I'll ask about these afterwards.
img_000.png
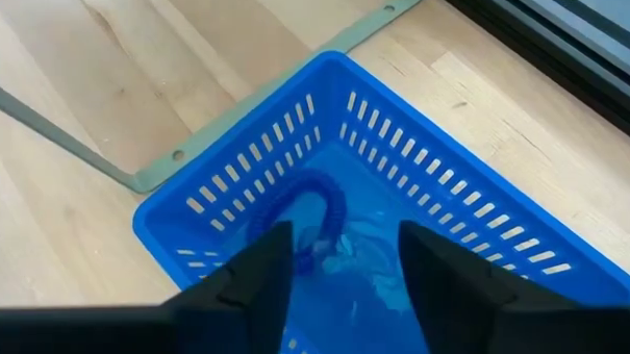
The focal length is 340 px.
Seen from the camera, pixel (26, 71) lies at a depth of 22.2 cm.
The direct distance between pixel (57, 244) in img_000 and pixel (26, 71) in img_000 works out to 12.3 cm.
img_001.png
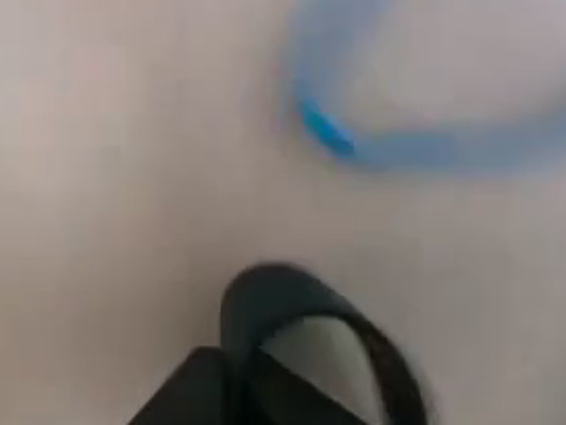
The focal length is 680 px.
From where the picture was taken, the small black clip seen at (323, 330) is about 11.8 cm away.
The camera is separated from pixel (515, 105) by 12.0 cm.
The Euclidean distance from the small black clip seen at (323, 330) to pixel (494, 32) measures 5.6 cm.
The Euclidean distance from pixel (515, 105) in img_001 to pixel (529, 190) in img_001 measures 1.4 cm.
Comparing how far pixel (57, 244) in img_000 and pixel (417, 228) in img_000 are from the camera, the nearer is pixel (417, 228) in img_000.
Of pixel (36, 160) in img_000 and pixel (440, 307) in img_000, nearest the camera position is pixel (440, 307) in img_000.
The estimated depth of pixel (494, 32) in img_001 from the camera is 11.8 cm.
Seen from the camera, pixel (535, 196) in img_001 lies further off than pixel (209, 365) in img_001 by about 2.8 cm.
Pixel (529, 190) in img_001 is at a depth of 12.2 cm.
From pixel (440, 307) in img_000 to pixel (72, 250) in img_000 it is 19.0 cm.
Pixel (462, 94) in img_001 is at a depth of 11.8 cm.
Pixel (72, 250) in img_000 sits 18.1 cm from the camera.
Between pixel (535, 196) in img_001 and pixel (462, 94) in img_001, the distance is 2.2 cm.
